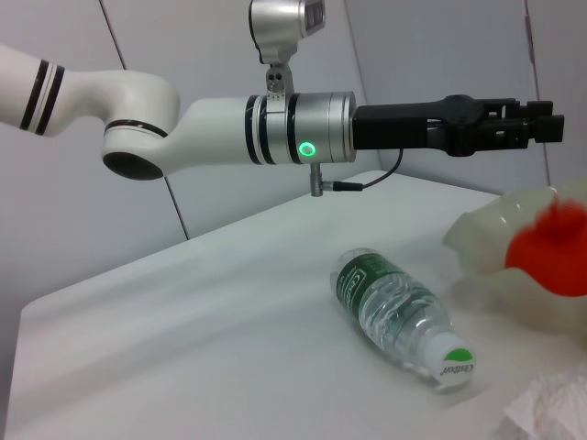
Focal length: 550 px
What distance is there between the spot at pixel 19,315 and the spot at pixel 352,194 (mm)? 529 mm.
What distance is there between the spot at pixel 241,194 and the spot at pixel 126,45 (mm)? 285 mm.
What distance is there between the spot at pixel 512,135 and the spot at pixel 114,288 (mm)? 566 mm.
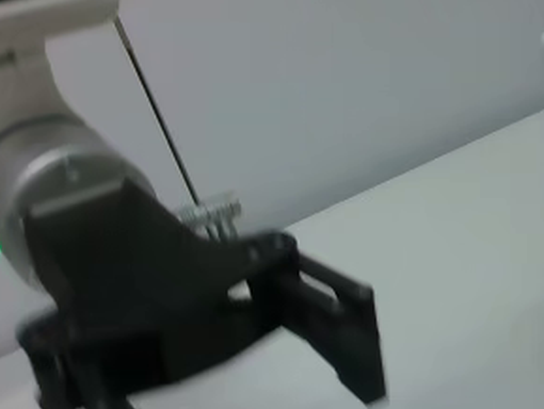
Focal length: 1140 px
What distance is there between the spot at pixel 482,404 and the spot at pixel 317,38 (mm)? 412 mm.
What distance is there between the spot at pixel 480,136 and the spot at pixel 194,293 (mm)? 612 mm.
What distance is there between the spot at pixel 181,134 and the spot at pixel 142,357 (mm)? 514 mm.
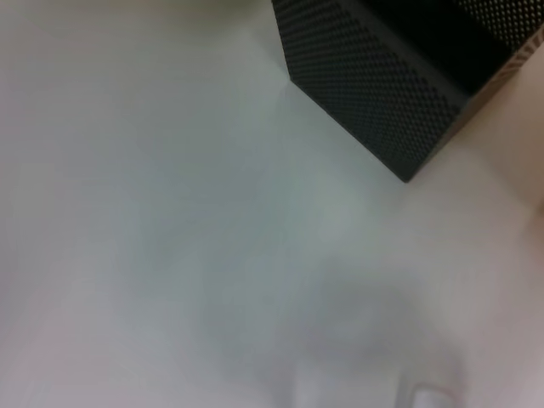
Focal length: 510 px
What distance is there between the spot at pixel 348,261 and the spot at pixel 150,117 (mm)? 112 mm.
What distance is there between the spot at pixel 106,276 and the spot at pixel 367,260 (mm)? 116 mm.
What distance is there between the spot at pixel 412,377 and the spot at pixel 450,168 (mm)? 89 mm.
